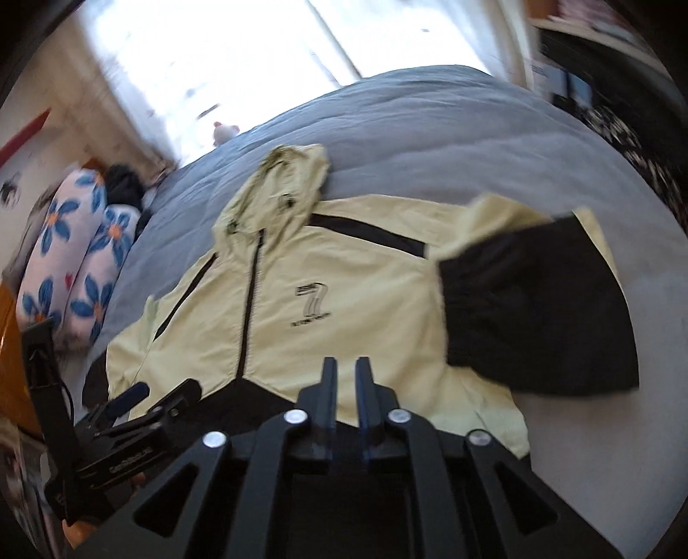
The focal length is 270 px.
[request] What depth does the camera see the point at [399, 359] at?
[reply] 24.1 cm
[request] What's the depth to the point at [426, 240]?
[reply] 30.7 cm
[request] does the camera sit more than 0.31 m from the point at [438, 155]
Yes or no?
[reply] yes
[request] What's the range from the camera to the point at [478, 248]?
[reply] 25.6 cm
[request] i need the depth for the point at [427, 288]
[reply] 26.4 cm
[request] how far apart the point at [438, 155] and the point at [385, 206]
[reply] 16.5 cm
